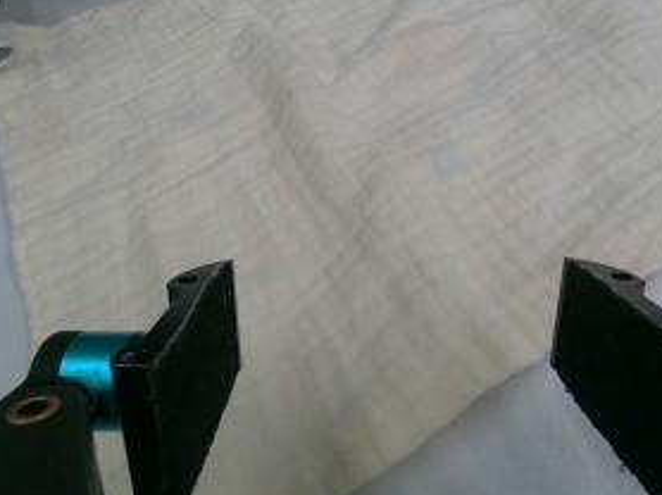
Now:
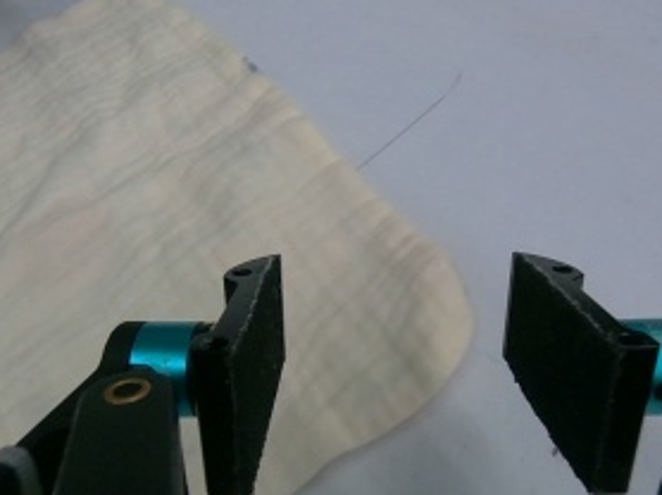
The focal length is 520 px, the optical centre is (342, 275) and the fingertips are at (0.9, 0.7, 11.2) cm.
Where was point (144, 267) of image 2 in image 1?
[524, 66]
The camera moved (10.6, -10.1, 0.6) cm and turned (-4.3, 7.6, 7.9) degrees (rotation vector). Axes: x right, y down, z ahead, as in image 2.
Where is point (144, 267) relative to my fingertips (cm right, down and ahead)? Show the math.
Match in image 1: (524, 66)
Lens distortion: small
Corrected for the turn = (524, 66) rotated by (4.3, -7.6, -7.9) degrees = (422, 8)
Parallax in x = 422 - 144 = 278 px
Pixels from centre = 422 - 342 = 80 px
Depth = (focal length · move right - pixels from centre · move ahead) / parallax = (520 · 10.6 - 80 · 0.6) / 278 = (5512 - 48) / 278 = 5464 / 278 = 19.7 cm
Right of the camera = (x - centre x) · depth / focal length = (144 - 342) · 19.7 / 520 = -7.5 cm
Down from the camera = (y - centre y) · depth / focal length = (267 - 275) · 19.7 / 520 = -0.3 cm
Offset = (right, down, depth) - fingertips = (-7.5, -0.3, 19.7) - (0.9, 0.7, 11.2) = (-8.4, -1.0, 8.5) cm
If I closed now, would that point be between the fingertips? no
